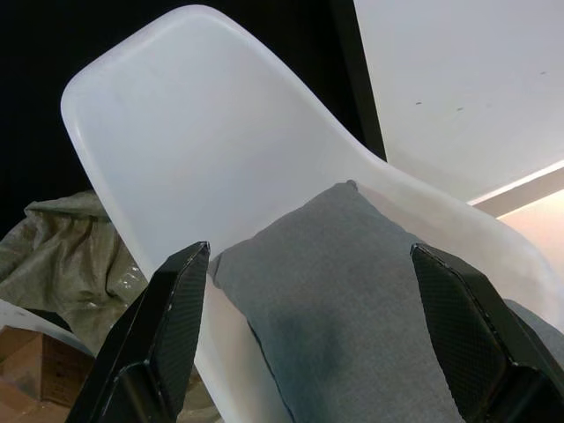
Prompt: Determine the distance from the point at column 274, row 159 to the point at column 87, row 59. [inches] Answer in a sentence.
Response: The straight-line distance between the point at column 274, row 159 and the point at column 87, row 59 is 12.5 in.

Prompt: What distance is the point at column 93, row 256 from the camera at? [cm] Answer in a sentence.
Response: The depth of the point at column 93, row 256 is 63.9 cm.

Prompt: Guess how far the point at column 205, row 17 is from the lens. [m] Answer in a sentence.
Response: The distance between the lens and the point at column 205, row 17 is 0.502 m.

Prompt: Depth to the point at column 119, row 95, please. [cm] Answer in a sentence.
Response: The camera sees the point at column 119, row 95 at a depth of 49.7 cm.

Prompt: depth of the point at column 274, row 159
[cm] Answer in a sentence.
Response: From the viewpoint of this photo, the point at column 274, row 159 is 56.8 cm away.

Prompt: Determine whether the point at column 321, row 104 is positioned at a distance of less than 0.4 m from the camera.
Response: No.

